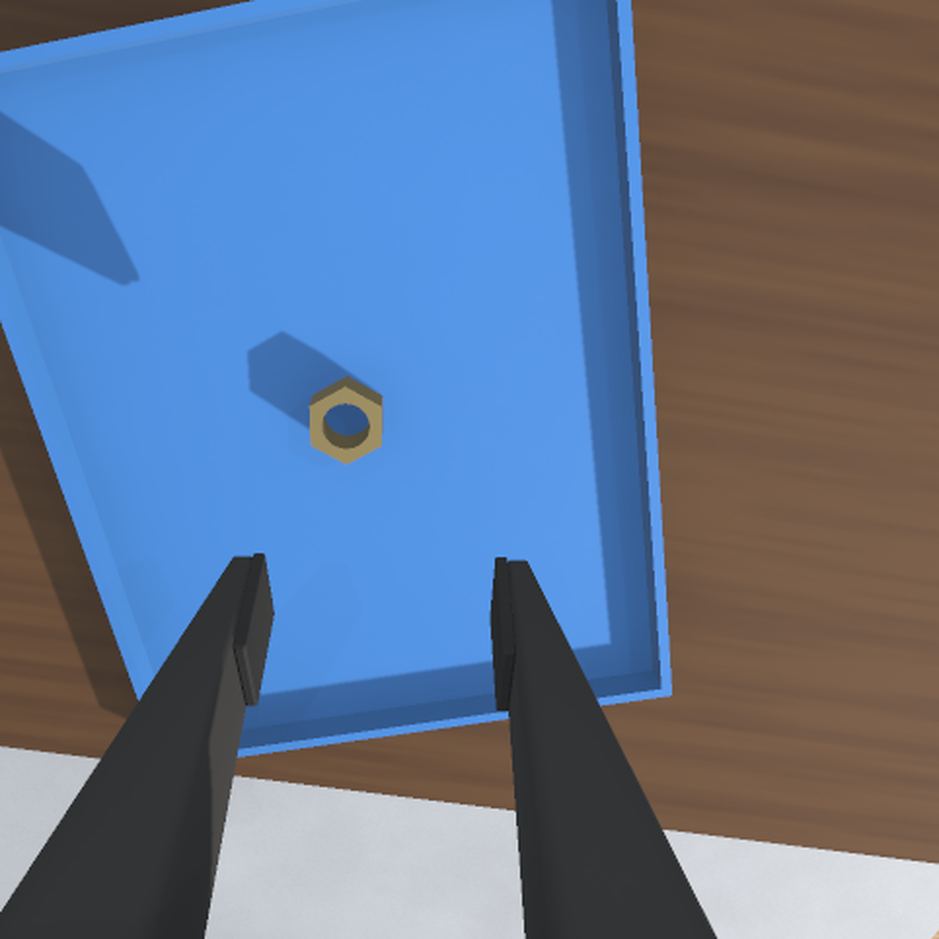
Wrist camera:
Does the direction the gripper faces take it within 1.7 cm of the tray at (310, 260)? no
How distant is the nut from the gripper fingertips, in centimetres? approx. 4.5 cm
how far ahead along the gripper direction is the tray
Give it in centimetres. approx. 6.0 cm
